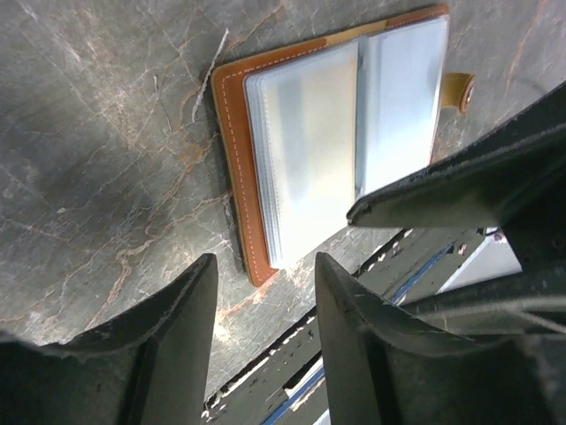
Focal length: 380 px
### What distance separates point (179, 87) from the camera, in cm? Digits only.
13.1

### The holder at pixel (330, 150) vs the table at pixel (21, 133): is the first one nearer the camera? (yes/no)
no

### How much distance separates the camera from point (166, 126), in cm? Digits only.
13.3

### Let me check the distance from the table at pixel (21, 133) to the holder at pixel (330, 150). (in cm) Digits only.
12.5

